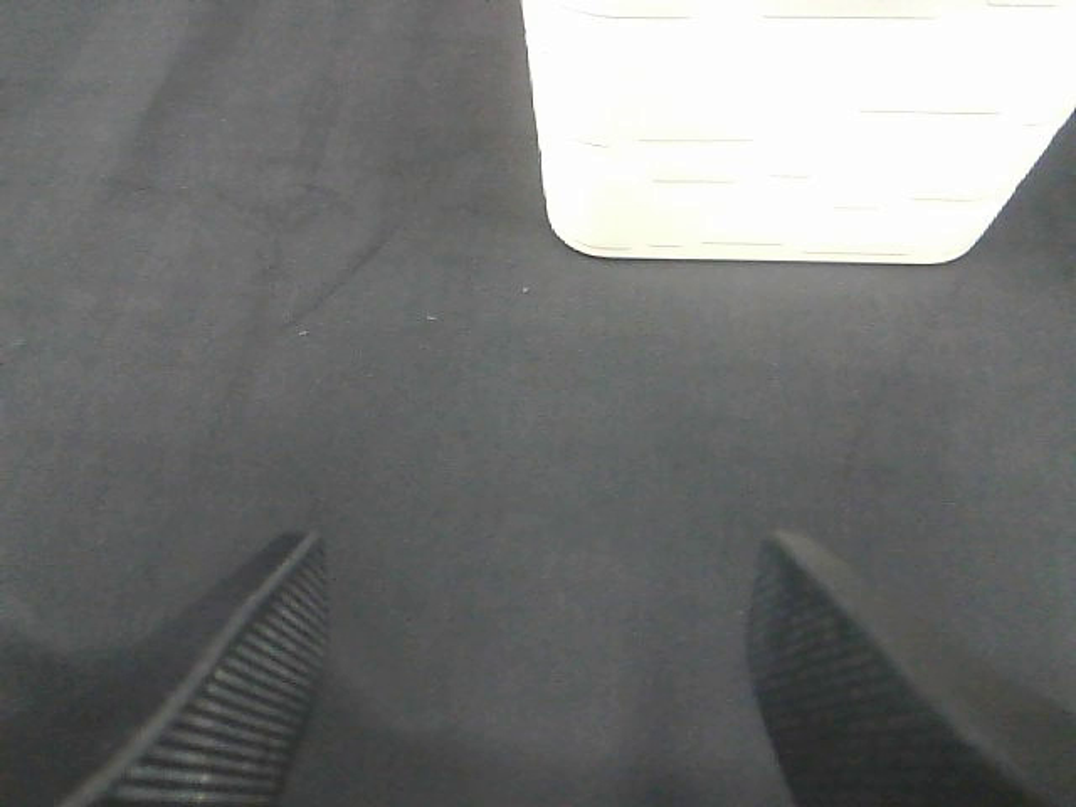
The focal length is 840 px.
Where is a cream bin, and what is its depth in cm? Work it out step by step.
Location: (774, 135)
Endpoints: (537, 131), (1058, 131)
Apparent span = 1058 - 537 = 521 px
Real span ≈ 21.0 cm
Distance = focal length · real span / apparent span = 840 · 21.0 / 521 = 33.9 cm
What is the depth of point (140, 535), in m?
0.351
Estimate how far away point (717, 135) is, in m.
0.347
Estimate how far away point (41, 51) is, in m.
0.529
